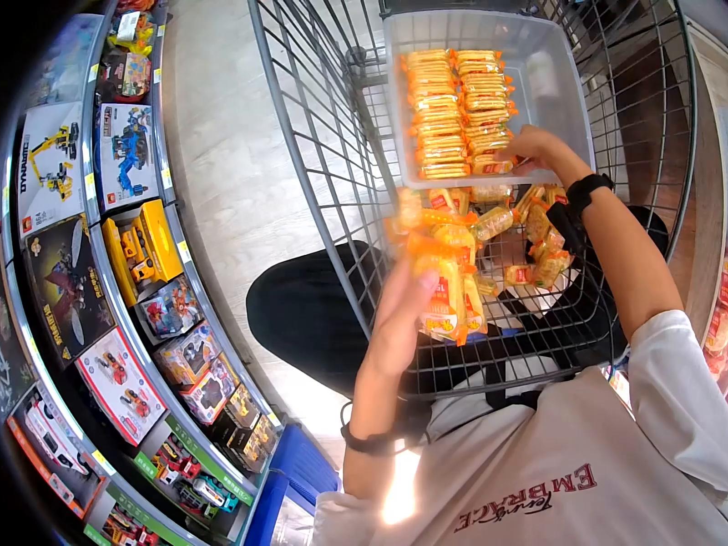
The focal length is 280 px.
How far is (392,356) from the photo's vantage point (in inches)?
8.58

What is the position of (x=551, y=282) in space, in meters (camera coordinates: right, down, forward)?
(0.342, 0.014, 0.432)

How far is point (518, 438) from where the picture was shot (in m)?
0.26

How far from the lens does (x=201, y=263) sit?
1164mm

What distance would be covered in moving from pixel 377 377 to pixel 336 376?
0.439 feet

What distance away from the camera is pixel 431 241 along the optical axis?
221 mm

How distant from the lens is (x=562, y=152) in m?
0.26

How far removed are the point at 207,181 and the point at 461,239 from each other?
1164mm

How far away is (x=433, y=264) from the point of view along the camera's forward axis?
0.21 m

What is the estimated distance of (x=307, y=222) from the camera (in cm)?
104.4

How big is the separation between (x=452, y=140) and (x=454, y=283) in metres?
0.33

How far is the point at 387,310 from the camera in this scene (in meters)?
0.23

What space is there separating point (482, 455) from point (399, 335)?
21.6cm

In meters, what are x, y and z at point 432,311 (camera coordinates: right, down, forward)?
(0.057, 0.032, 0.230)

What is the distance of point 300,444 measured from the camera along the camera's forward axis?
1323 millimetres

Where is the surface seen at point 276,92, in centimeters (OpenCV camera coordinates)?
(-7.0, -13.2, 16.9)
